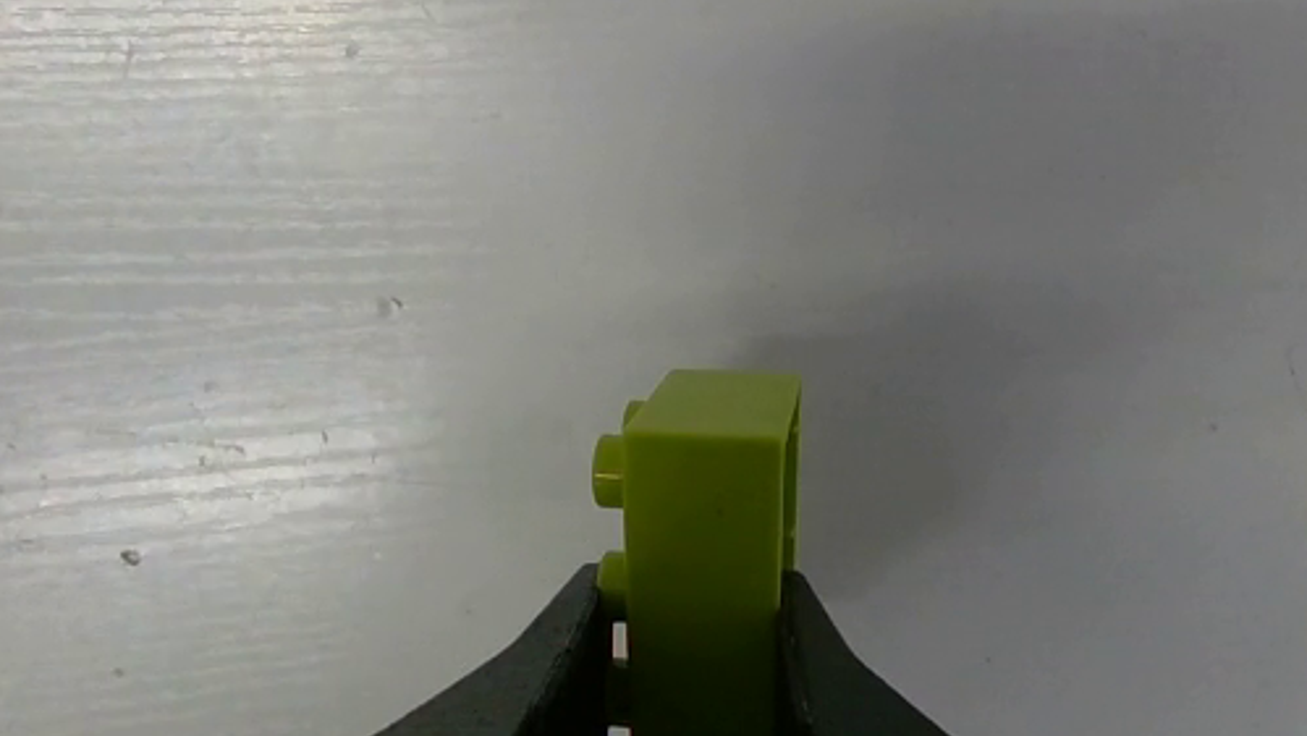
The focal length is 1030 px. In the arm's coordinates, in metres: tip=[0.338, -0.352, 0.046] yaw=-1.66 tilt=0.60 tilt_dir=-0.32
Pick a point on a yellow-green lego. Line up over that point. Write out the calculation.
Yellow-green lego: at (700, 464)
Going straight down, the gripper lands at: (694, 586)
Offset right in the image ≈ -0.001 m
Offset up in the image ≈ 0.026 m
Image right, in the arm's axes = (cos(yaw), sin(yaw)) = (cos(-1.66), sin(-1.66)) = (-0.089, -0.996)
Image up, in the arm's axes = (-sin(yaw), cos(yaw)) = (0.996, -0.089)
Move = offset right · image right + offset up · image up = -0.001 · (-0.089, -0.996) + 0.026 · (0.996, -0.089) = (0.026, -0.001) m
Goal = tip + move = (0.338, -0.352) + (0.026, -0.001) = (0.364, -0.353) m
Distance to move = √(0.026² + (-0.001)²) = 0.026 m
Lined up before moving (within 0.02 m)? 0.026 ≥ 0.02, so no
